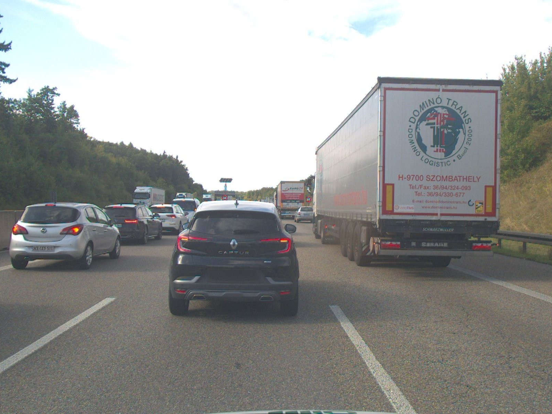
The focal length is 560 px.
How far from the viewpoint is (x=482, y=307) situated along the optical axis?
8.58m

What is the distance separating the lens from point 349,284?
11.0 m

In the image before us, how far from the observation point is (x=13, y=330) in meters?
6.73

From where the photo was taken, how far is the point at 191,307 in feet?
26.0

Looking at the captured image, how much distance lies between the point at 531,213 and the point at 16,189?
58889 millimetres

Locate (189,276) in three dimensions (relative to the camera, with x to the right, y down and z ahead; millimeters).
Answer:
(-1115, 851, 7226)

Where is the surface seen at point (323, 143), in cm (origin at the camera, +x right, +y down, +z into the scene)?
(193, -251, 2285)

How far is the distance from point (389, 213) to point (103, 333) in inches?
257

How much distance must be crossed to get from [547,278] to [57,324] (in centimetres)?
998

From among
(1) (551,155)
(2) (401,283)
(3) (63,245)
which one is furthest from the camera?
(1) (551,155)

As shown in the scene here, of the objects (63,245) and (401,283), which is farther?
(63,245)

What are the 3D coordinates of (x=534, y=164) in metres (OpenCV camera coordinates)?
(16.63, -2.64, 35.66)

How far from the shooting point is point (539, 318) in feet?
25.6

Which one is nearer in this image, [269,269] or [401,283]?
[269,269]

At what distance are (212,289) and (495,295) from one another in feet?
17.6

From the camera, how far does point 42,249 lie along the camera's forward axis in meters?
12.3

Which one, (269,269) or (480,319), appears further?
(480,319)

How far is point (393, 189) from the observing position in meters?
11.3

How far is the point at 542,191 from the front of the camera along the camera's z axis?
29127mm

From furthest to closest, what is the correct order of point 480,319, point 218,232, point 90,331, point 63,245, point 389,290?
point 63,245 → point 389,290 → point 480,319 → point 218,232 → point 90,331

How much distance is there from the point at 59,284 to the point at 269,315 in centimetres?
507

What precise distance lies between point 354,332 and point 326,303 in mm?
2111

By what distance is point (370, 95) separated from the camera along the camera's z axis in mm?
12850
